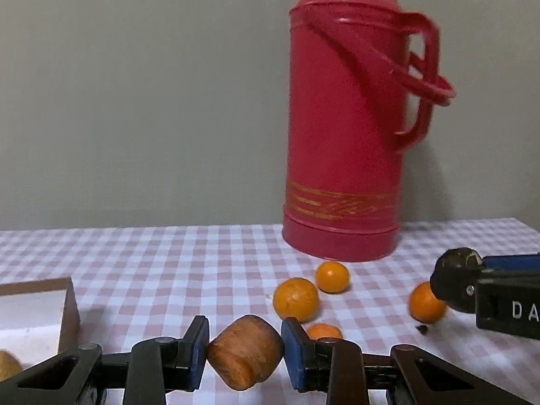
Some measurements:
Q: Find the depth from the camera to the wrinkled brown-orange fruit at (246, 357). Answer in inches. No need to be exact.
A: around 5 inches
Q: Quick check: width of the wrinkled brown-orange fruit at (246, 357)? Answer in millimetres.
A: around 29 millimetres
